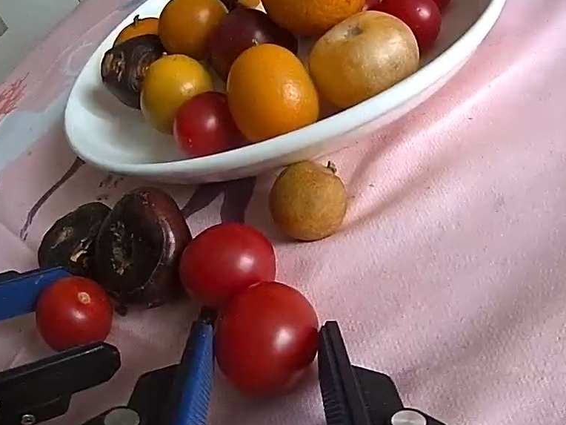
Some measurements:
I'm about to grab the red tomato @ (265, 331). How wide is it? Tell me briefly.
The estimated width of the red tomato @ (265, 331) is 0.028m.
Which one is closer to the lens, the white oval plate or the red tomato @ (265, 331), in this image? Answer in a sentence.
For the white oval plate versus the red tomato @ (265, 331), closer to the camera is the red tomato.
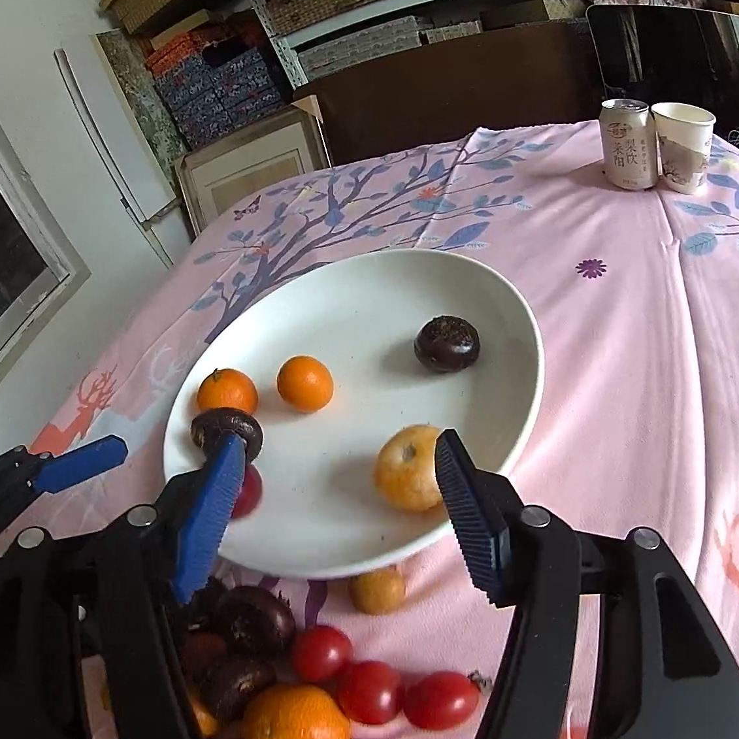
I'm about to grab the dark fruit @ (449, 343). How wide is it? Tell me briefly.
The estimated width of the dark fruit @ (449, 343) is 0.041m.
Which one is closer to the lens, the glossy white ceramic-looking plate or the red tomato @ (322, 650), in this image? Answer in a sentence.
For the glossy white ceramic-looking plate versus the red tomato @ (322, 650), closer to the camera is the red tomato.
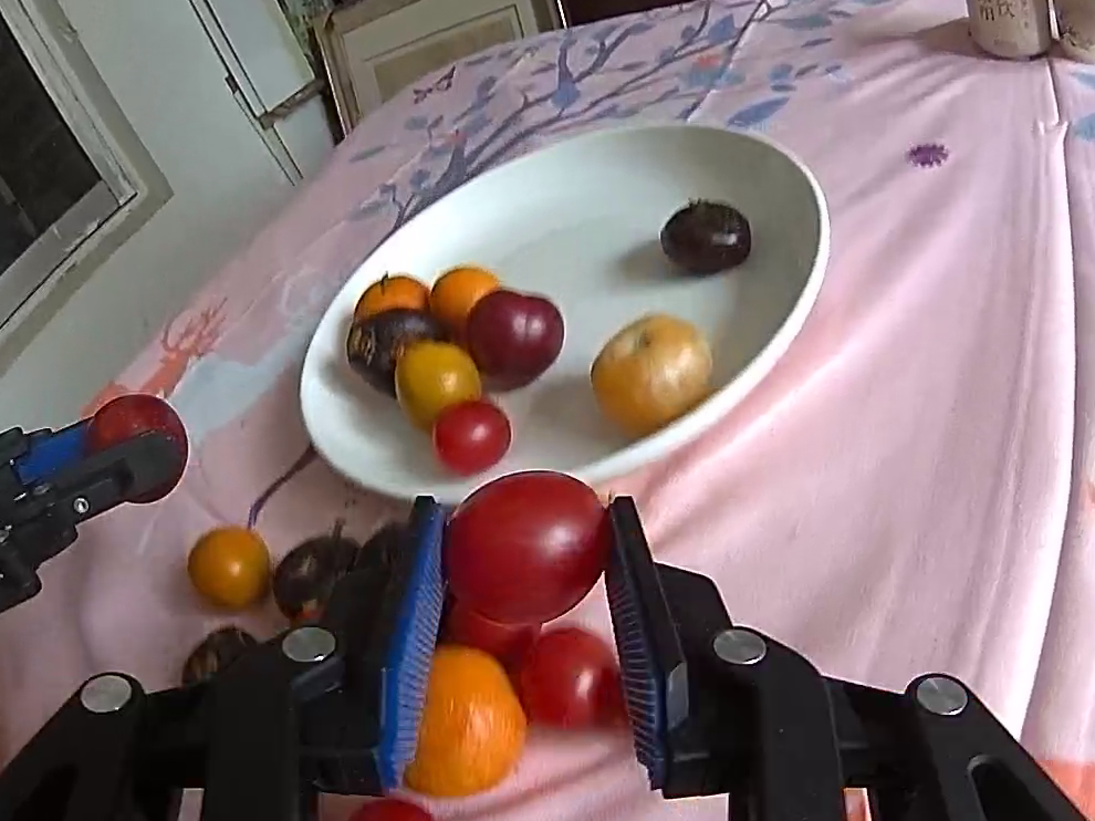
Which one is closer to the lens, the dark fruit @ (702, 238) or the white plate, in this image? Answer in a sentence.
For the dark fruit @ (702, 238) versus the white plate, closer to the camera is the dark fruit.
